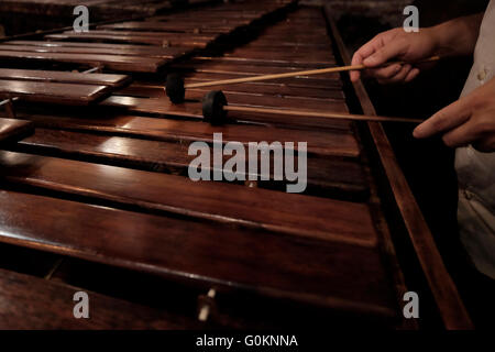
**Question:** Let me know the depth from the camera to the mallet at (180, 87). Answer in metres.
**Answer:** 0.485 m.

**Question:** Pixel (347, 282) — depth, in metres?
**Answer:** 0.253 m.

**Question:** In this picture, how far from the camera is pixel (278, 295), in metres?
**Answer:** 0.245 m.

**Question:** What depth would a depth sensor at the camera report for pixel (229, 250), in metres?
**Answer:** 0.270 m.

